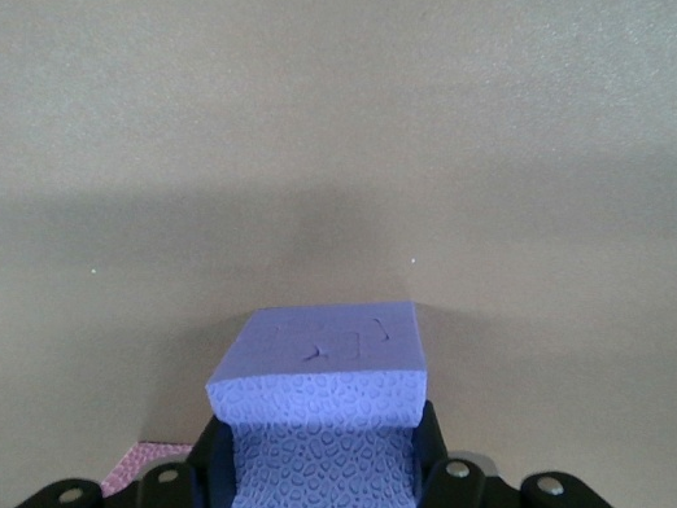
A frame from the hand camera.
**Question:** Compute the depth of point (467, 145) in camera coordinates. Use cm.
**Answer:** 17 centimetres.

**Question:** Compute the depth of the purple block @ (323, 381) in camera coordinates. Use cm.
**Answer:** 14 centimetres.

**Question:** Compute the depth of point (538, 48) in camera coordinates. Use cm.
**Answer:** 17 centimetres.

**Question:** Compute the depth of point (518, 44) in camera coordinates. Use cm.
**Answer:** 17 centimetres.

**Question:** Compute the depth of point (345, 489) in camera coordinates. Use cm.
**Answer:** 14 centimetres.

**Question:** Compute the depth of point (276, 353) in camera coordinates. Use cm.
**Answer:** 15 centimetres.

